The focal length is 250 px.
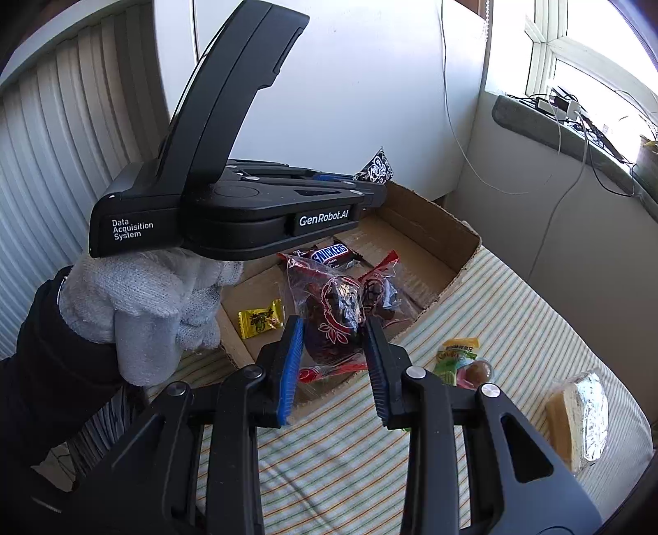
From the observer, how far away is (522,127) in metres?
0.40

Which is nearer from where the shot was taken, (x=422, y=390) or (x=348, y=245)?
(x=422, y=390)

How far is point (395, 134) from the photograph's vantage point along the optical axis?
1.302ft

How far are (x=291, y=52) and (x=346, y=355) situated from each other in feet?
1.01

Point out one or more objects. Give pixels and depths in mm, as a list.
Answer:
- cardboard box (432, 239): 291 mm
- red date packet (333, 317): 119 mm
- table (514, 329): 221 mm
- glove (135, 305): 73 mm

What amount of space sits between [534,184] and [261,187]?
633 mm

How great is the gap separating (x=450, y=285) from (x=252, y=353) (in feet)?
0.60

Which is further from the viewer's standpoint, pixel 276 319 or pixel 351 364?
pixel 276 319

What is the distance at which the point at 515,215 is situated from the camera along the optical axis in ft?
1.67

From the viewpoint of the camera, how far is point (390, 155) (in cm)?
42.5

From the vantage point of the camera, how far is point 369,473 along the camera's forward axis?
14.0 centimetres

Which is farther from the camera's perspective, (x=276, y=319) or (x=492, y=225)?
(x=492, y=225)

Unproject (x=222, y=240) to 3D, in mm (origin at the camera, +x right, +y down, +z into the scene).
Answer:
(-33, -5, 73)

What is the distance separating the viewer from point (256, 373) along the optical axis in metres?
0.07

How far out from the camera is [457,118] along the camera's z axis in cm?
46.3

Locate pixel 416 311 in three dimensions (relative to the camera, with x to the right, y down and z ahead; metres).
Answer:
(0.087, 0.054, 0.239)

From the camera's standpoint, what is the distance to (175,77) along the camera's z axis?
16.2 centimetres

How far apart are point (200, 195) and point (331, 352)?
0.291 ft
